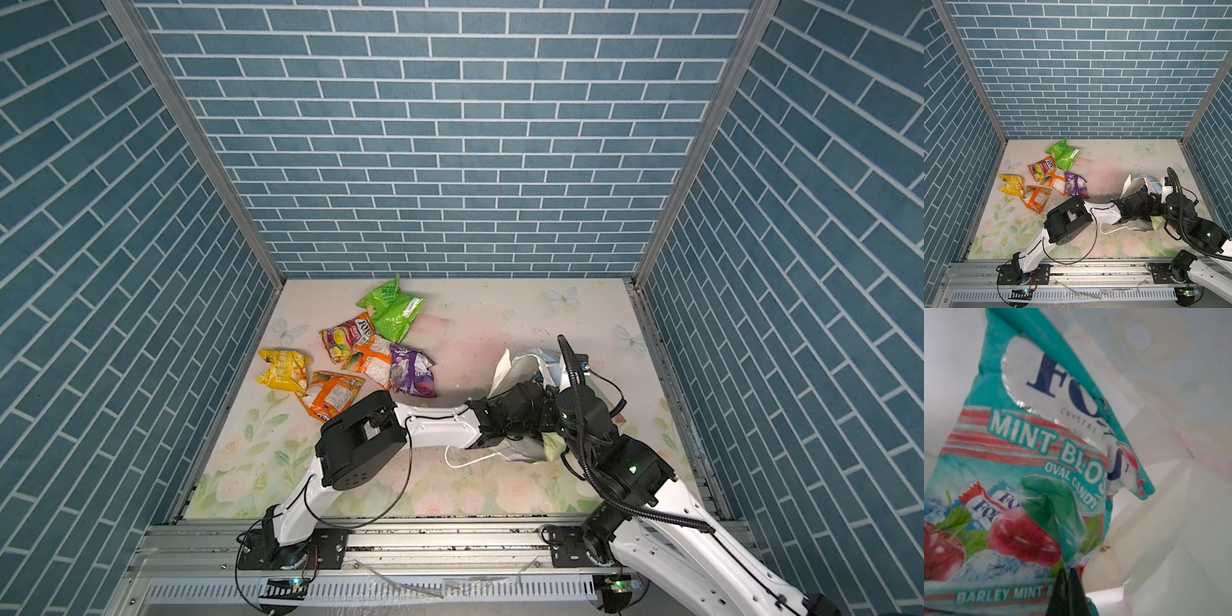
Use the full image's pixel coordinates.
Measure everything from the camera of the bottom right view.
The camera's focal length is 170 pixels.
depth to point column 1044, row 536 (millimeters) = 93
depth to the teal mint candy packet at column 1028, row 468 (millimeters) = 90
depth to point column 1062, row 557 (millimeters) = 94
